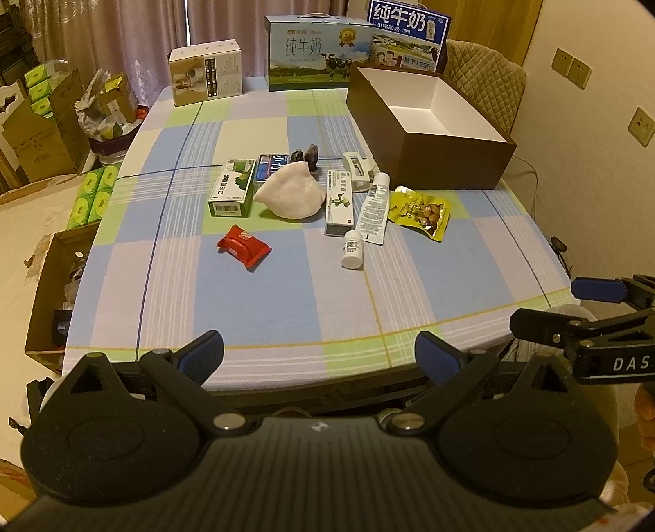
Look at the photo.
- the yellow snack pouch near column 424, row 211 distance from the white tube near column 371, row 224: 92 millimeters
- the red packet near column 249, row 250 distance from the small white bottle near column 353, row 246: 135 millimeters
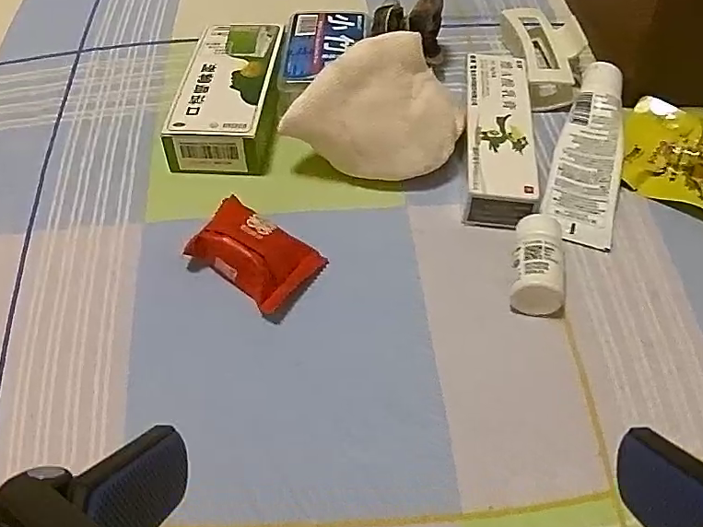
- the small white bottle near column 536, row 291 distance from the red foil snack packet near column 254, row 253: 141 millimeters
